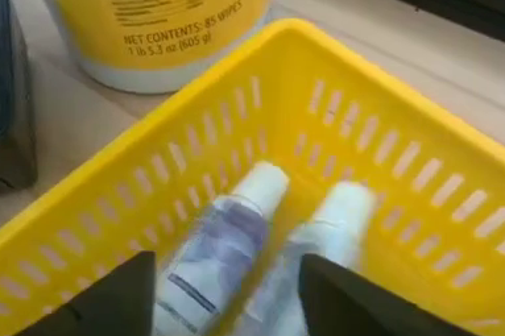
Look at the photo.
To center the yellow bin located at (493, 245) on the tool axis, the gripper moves 7.3 cm right and 0.0 cm up.
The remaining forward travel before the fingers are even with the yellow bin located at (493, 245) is 1.2 cm.
